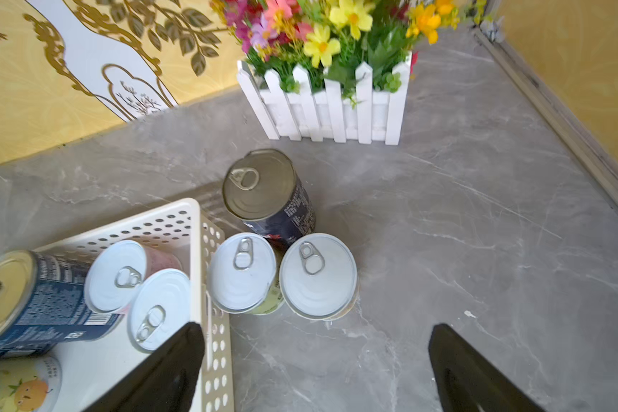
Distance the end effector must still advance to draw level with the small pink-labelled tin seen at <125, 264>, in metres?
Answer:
approximately 0.15 metres
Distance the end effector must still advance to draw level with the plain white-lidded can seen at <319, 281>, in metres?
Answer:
approximately 0.11 metres
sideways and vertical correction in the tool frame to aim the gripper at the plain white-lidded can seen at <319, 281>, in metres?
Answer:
0.01 metres right; 0.08 metres down
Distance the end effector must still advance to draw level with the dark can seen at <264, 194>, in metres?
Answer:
approximately 0.14 metres
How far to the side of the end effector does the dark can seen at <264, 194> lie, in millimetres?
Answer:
45 millimetres left
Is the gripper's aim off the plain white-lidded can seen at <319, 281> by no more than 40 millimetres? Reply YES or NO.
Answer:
NO
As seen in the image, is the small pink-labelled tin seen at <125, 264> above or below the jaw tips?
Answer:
above
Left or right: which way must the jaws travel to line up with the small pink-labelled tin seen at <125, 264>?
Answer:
left
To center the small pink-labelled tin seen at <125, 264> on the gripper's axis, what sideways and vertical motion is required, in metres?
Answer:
0.21 metres left; 0.10 metres down
